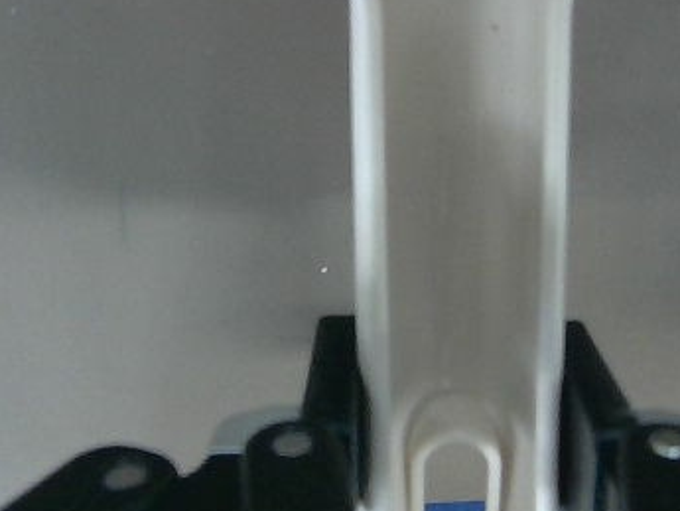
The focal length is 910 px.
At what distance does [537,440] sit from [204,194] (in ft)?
0.297

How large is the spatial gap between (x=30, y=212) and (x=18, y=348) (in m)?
0.034

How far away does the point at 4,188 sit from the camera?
19.8 centimetres

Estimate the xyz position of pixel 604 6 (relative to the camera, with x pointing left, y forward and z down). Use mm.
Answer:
(-55, 183, -51)

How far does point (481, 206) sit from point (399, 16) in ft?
0.110

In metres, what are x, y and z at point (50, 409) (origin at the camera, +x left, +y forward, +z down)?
(0.067, 0.220, 0.035)

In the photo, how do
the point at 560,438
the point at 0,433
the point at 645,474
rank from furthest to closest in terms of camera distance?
the point at 0,433 → the point at 560,438 → the point at 645,474

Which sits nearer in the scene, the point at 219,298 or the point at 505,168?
the point at 505,168

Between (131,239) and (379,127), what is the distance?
0.080m

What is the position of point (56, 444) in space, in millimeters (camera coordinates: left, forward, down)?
(67, 224, 44)

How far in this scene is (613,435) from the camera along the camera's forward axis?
0.119m

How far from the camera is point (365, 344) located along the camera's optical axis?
0.484ft

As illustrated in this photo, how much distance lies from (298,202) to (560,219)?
0.230 feet

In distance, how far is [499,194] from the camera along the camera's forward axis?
0.487 ft

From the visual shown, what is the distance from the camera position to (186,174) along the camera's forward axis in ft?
0.645

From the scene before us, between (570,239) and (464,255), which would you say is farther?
(570,239)

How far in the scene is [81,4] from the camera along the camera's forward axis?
0.181 meters

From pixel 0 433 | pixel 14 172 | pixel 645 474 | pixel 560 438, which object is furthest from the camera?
pixel 0 433

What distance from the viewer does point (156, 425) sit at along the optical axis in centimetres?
22.2

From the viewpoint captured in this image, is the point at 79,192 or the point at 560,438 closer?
the point at 560,438

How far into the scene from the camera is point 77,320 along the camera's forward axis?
8.30 inches

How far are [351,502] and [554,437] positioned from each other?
5.5cm

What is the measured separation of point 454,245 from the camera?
0.151 m
